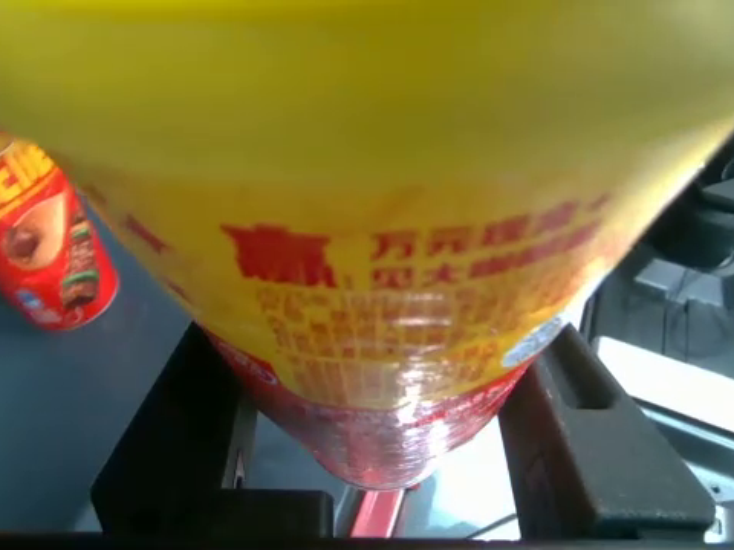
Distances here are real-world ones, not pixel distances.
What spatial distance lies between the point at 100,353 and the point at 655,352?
44.6 cm

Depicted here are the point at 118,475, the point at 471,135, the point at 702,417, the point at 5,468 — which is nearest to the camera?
the point at 471,135

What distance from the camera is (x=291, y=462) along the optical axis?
28.3 cm

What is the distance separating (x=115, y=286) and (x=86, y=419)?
8.8 centimetres

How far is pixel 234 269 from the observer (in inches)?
1.79

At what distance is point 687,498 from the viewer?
0.068 metres

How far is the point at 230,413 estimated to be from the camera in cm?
7.8

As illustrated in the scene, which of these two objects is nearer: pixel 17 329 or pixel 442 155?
pixel 442 155

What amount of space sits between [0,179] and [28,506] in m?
0.173

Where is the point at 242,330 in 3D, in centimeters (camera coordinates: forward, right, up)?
(5.7, -1.4, -0.6)

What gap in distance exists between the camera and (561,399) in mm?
82

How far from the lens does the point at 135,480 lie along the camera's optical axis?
0.067 meters

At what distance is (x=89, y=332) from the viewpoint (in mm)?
326

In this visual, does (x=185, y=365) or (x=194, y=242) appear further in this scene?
(x=185, y=365)

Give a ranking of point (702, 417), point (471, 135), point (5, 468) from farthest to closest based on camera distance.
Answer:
point (702, 417) → point (5, 468) → point (471, 135)

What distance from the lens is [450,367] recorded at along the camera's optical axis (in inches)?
2.40

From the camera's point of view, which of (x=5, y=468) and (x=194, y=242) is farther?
(x=5, y=468)

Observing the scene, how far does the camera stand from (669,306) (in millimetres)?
481

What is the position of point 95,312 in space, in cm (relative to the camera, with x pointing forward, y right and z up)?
(31.3, -17.6, -2.4)

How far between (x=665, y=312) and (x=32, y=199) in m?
0.505

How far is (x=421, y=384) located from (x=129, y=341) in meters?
0.312

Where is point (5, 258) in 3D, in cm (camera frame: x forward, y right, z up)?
(25.3, -19.1, 0.9)

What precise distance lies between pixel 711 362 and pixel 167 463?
19.77 inches
